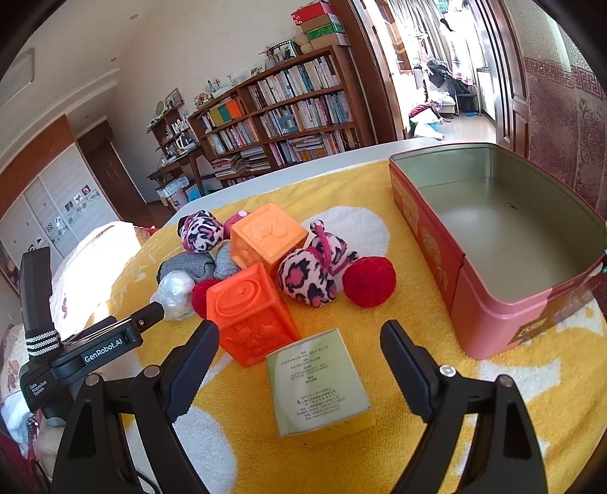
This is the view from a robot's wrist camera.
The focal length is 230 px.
How wide must the gripper open to fit around the orange cube at (268, 234) in m? Answer: about 0.075 m
Tell me the distance from the viewpoint to the orange cube at (268, 234). I need it in m. Answer: about 0.213 m
In the actual world, the bookshelf at (355, 121) is how far from the orange cube at (268, 234) in m? Answer: about 1.329 m
